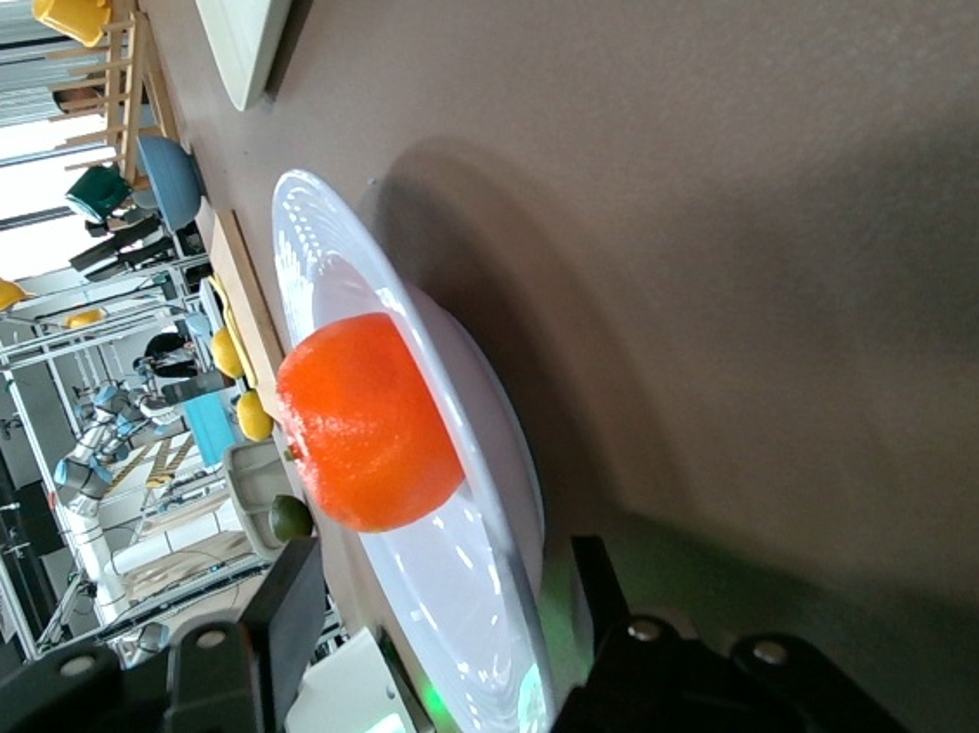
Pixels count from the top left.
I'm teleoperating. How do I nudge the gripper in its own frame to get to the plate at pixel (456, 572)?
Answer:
2 millimeters left, then 58 millimeters down, then 108 millimeters forward
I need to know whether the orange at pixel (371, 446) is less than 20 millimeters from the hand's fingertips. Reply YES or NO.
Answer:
NO
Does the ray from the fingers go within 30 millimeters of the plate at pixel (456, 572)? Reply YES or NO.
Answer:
NO
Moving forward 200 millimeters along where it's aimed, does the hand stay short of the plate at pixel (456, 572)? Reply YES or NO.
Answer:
NO
